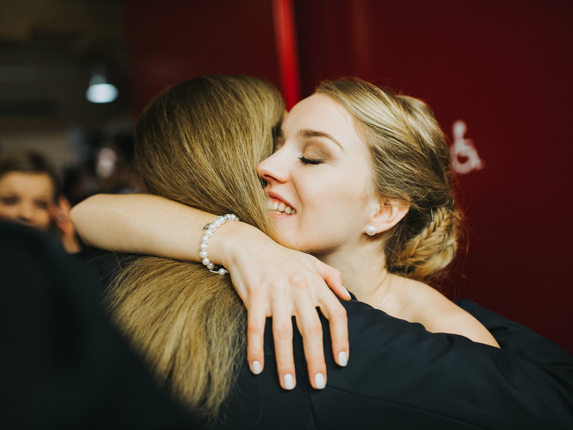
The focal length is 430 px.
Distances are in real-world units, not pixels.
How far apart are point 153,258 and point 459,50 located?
120cm

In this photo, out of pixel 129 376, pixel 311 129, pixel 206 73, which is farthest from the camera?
pixel 206 73

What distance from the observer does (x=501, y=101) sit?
4.48 feet

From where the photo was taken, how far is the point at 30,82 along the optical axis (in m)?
8.12

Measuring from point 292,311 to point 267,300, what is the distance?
55 mm

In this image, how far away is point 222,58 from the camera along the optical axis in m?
2.37

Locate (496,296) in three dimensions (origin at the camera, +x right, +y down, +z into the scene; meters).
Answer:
(0.75, 0.29, 1.51)

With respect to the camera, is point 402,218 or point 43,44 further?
point 43,44

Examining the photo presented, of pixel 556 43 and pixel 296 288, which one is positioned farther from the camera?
pixel 556 43

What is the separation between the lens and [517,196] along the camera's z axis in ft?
4.56

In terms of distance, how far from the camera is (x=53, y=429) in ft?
1.21

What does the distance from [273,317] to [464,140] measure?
3.46 feet

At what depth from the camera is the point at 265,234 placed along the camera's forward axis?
1056 mm

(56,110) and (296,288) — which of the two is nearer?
(296,288)

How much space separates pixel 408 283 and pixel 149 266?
2.62ft

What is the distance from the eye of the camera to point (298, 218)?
3.96 feet

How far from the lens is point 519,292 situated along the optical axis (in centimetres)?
143

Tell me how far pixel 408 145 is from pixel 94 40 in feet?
22.5

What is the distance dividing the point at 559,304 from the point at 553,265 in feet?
0.42

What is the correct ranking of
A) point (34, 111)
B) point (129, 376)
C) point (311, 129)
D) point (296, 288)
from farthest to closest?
point (34, 111), point (311, 129), point (296, 288), point (129, 376)

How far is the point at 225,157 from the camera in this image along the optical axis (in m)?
1.19

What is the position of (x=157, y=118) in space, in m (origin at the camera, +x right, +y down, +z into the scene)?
(-0.40, -0.30, 1.33)

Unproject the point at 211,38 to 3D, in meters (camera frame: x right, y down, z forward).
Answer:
(-0.43, -1.01, 2.43)
